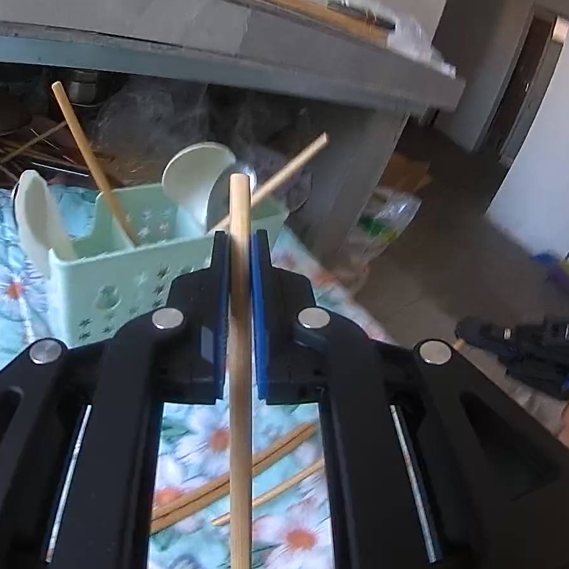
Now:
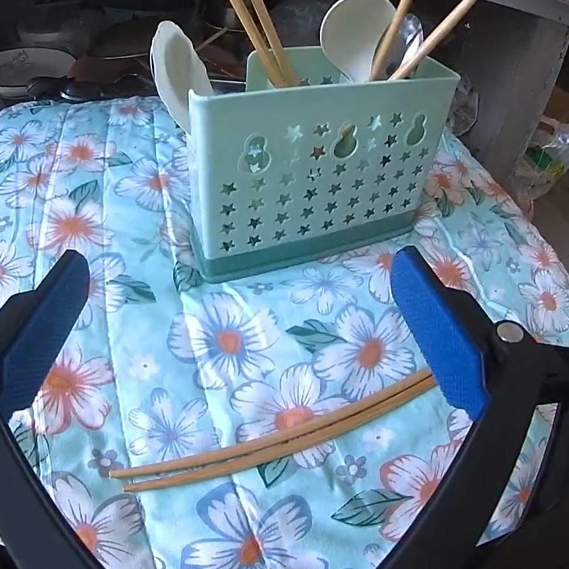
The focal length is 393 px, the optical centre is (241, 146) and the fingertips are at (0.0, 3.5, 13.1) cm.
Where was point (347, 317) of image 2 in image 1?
[194, 413]
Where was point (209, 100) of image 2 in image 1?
[68, 265]
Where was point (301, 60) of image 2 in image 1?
[143, 197]
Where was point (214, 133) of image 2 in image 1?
[73, 288]
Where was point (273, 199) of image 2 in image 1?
[122, 324]
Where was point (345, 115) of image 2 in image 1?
[183, 259]
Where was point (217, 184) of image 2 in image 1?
[76, 321]
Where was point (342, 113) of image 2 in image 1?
[181, 258]
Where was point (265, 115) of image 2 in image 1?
[116, 270]
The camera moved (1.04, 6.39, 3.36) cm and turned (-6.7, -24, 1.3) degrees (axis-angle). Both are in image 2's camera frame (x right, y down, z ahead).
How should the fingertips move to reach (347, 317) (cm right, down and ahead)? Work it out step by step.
Same point in image 1: (194, 413)
Lens distortion: too large to triangulate
Estimated depth ≈ 22.9 cm
Right of the camera ≈ 6.8 cm
Down from the camera ≈ 10.9 cm
Offset = (right, down, depth) - fingertips = (6.8, 10.9, 22.9) - (0.0, 3.5, 13.1) = (6.8, 7.4, 9.8) cm
Is that point where the fingertips would close? no
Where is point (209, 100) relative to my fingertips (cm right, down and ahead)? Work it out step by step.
Same point in image 1: (68, 265)
Lens distortion: too large to triangulate
Estimated depth ≈ 19.2 cm
Right of the camera = (x - centre x) * depth / focal length = (209 - 241) * 19.2 / 393 = -1.6 cm
Down from the camera = (y - centre y) * depth / focal length = (100 - 146) * 19.2 / 393 = -2.2 cm
Offset = (right, down, depth) - fingertips = (-1.6, -2.2, 19.2) - (0.0, 3.5, 13.1) = (-1.6, -5.7, 6.1) cm
Is that point where the fingertips would close? no
